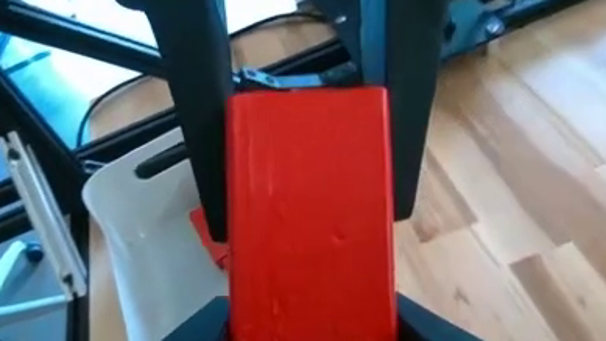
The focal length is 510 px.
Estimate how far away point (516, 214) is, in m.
0.356
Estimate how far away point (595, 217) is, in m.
0.336
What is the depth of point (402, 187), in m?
0.103
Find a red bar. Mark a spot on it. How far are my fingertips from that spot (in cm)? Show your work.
Where the fingertips would meet: at (311, 314), depth ≈ 10.9 cm
Red bar: at (312, 326), depth ≈ 8.9 cm
Forward = object depth − fingertip depth = 8.9 − 10.9 = -2.0 cm
Right of the fingertips ≈ -0.2 cm
Down from the fingertips ≈ -0.1 cm
Total distance = √(forward² + right² + down²) = √((-2.0)² + (-0.2)² + (-0.1)²) = 2.0 cm
